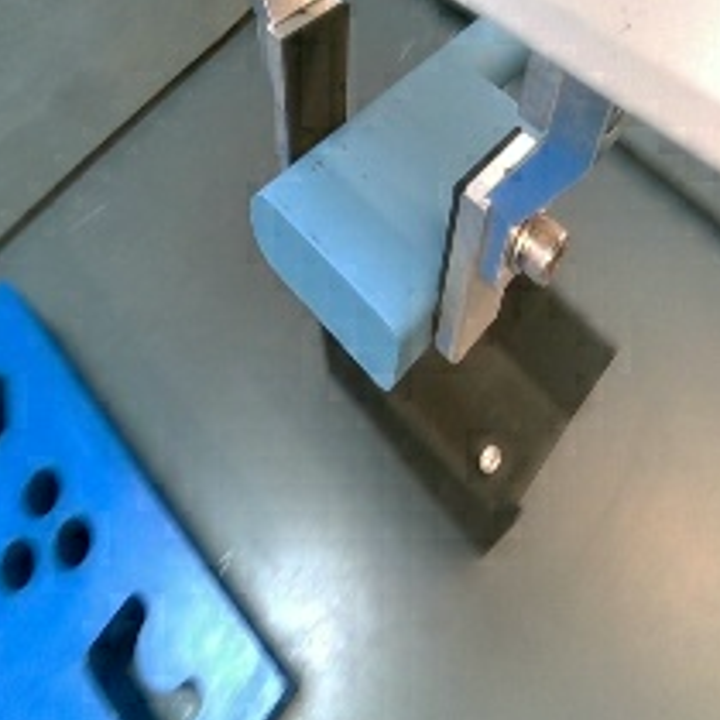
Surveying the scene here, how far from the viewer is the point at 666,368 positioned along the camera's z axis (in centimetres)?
32.2

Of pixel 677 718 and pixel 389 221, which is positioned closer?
pixel 389 221

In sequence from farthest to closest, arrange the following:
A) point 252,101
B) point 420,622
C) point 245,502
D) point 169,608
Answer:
point 252,101 → point 245,502 → point 420,622 → point 169,608

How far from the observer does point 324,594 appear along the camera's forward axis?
11.30 inches

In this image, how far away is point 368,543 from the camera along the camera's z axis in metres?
0.29

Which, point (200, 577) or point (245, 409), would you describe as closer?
point (200, 577)

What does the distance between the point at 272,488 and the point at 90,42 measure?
262 mm

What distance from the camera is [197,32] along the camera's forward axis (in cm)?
39.3

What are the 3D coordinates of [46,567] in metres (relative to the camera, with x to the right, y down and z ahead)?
(-0.146, 0.072, 0.245)

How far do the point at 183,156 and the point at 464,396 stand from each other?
23.4cm

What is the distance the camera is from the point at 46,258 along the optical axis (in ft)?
1.16

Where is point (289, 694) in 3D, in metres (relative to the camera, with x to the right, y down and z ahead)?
(-0.036, 0.127, 0.271)

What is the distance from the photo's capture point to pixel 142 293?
34.5cm

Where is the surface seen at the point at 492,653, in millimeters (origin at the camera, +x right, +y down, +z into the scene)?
(68, 113, 277)

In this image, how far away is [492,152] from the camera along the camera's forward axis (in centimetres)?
11.5

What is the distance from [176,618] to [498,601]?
6.38 inches

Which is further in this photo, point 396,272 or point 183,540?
point 183,540

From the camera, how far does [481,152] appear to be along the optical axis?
0.16 metres

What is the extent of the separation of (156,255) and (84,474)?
0.440ft

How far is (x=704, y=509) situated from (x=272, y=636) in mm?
240

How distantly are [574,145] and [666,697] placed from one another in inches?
10.05

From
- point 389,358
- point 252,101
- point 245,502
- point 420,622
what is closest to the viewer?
point 389,358

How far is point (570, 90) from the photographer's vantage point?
0.10 metres
